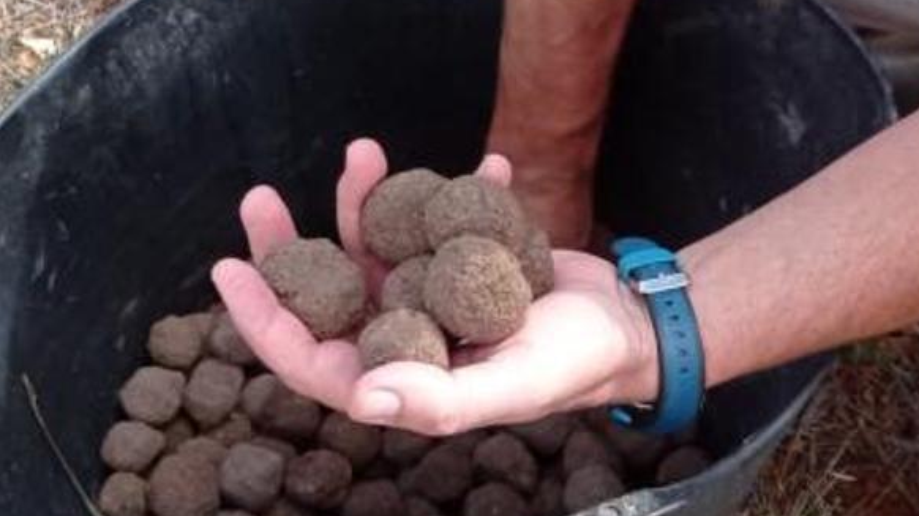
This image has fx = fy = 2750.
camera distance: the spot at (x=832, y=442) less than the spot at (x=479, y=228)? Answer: No.
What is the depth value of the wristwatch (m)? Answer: Somewhere near 1.09m.
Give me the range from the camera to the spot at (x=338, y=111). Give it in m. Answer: 1.36m or so.
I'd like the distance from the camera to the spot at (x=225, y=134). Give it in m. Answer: Maybe 1.31m.
